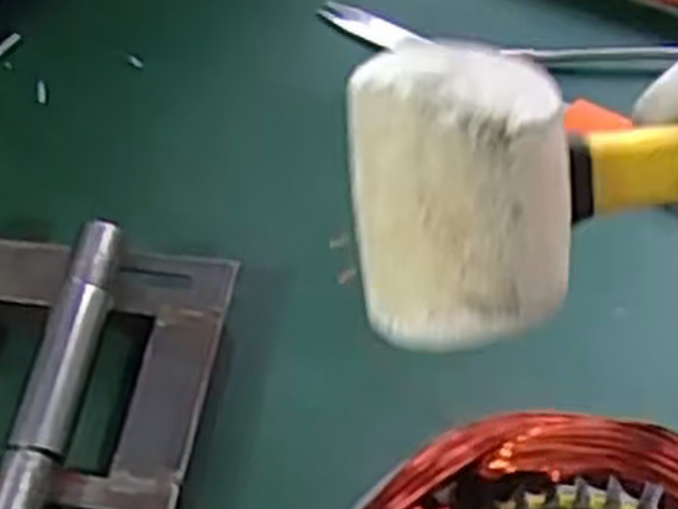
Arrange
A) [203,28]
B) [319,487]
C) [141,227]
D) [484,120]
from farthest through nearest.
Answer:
[203,28] → [141,227] → [319,487] → [484,120]

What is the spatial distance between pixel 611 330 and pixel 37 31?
36.2cm

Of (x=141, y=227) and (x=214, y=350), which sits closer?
(x=214, y=350)

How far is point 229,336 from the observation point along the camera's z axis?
51.3 cm

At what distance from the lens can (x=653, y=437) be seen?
0.304m

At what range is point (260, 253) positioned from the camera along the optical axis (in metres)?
0.554

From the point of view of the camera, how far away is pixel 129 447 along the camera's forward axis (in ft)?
1.579

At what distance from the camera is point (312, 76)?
24.15 inches

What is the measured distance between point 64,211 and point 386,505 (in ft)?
1.054

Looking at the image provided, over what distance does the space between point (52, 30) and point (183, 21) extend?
0.072 metres

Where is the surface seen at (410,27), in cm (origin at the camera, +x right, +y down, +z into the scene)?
(4.0, -12.9, 63.4)

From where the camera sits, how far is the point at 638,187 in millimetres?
280

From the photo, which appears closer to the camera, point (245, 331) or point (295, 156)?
point (245, 331)

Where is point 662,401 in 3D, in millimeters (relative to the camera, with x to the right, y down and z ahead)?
(146, 67, 502)

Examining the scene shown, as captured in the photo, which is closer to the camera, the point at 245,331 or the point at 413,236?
the point at 413,236

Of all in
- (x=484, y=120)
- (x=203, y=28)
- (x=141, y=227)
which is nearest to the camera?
(x=484, y=120)

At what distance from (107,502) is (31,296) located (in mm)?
105

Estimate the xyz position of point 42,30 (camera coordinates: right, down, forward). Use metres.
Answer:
(-0.164, -0.126, 0.648)

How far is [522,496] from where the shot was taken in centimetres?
33.0

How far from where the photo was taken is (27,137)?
61.0 centimetres

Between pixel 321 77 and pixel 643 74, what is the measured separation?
176mm

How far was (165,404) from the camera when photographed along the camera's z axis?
49.0 cm

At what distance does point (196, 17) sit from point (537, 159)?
431mm
